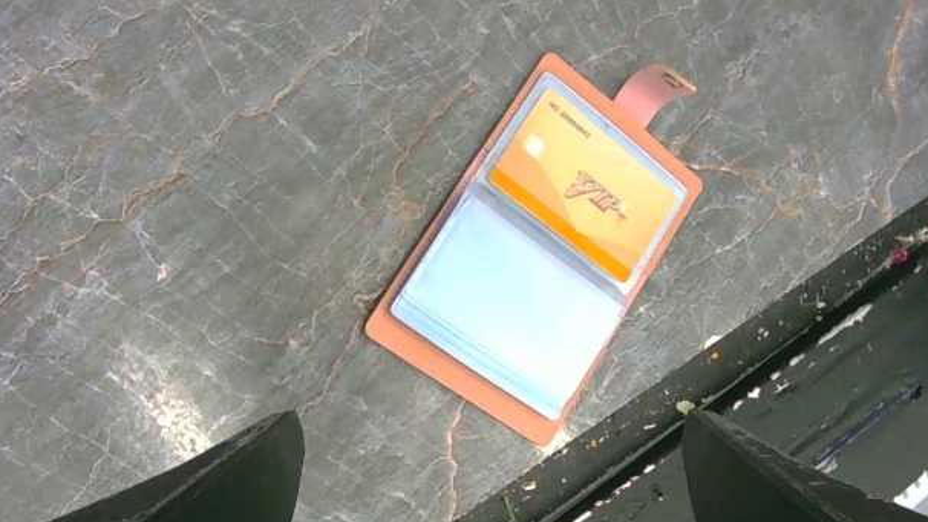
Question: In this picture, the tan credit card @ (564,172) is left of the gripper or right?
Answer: Right

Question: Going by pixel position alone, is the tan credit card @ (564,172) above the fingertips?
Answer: Yes

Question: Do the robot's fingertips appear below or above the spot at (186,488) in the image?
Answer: Above

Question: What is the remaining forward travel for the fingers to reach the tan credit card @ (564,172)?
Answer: Roughly 18.0 centimeters

